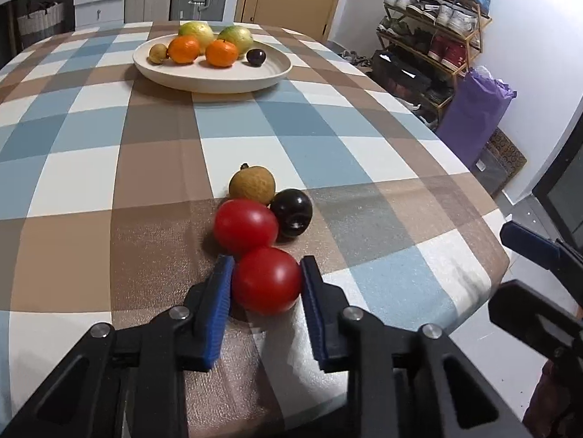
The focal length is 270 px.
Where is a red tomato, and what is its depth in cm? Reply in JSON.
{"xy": [267, 279], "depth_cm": 10.5}
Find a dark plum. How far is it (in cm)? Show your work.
Position in the image: (292, 213)
Opposite edges: (284, 189), (301, 233)
Size in pixels = √((301 − 284)² + (233 − 189)²) = 47 px
Physical size ≈ 2.7 cm
Distance from the camera = focal length × physical size ÷ size in pixels = 270 × 2.7 ÷ 47 = 15.5 cm
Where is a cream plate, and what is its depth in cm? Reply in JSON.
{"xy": [213, 83], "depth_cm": 23.2}
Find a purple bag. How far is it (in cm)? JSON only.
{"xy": [477, 117], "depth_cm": 96.6}
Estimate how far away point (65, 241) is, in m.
0.120
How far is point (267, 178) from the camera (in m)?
0.153
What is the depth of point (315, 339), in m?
0.077
